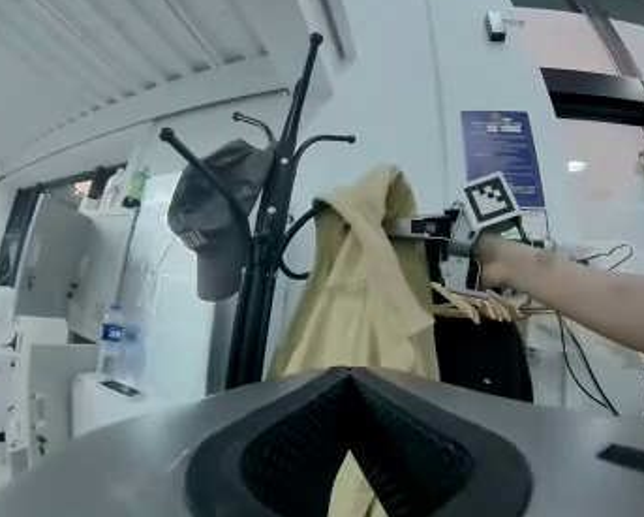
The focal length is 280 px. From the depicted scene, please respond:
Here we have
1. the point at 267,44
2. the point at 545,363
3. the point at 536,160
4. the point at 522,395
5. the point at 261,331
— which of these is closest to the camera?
the point at 261,331

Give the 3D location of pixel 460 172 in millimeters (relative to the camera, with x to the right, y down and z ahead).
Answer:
(549, -336, 1009)

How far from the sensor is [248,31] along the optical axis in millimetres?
1217

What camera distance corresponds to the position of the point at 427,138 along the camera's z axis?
108.6cm

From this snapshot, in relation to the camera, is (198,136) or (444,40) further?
(198,136)

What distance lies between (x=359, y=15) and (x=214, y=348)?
1945 millimetres

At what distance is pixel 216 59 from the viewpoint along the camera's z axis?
140.5 cm

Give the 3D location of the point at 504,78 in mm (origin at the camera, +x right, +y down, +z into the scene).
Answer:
(855, -838, 1023)

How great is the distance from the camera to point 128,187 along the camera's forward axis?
0.944m

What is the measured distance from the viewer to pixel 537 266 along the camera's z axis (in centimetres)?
29.0

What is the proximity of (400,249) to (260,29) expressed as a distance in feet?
3.809

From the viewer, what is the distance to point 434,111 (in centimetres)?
109.9

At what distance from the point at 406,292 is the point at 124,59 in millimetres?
2167

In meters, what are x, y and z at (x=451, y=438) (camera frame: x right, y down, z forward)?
(0.032, 0.046, 0.062)

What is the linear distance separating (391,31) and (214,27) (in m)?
0.987

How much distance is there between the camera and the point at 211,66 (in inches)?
57.84

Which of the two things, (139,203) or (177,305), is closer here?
(177,305)

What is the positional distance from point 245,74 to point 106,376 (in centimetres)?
158.5

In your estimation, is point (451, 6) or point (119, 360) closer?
point (119, 360)

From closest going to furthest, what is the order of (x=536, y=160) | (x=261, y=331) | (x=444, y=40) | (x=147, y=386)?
(x=261, y=331), (x=147, y=386), (x=536, y=160), (x=444, y=40)

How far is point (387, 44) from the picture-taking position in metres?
1.273

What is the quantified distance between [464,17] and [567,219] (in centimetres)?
127.1

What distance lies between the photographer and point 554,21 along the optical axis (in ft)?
4.223
